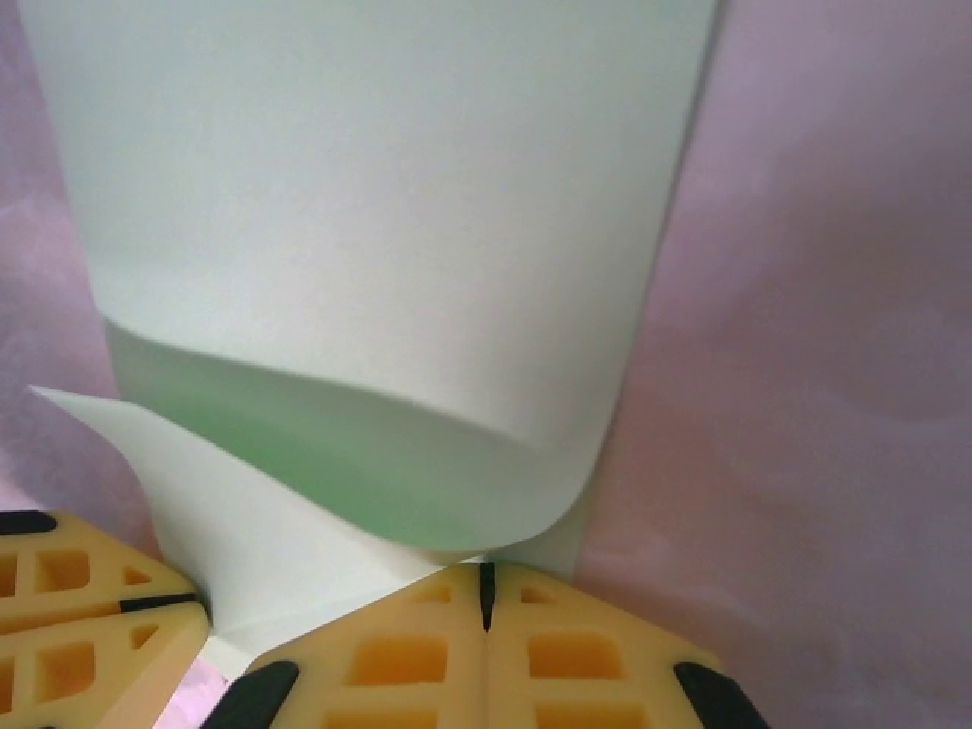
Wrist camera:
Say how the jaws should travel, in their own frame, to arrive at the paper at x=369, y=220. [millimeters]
17 left, then 55 up, then 15 forward
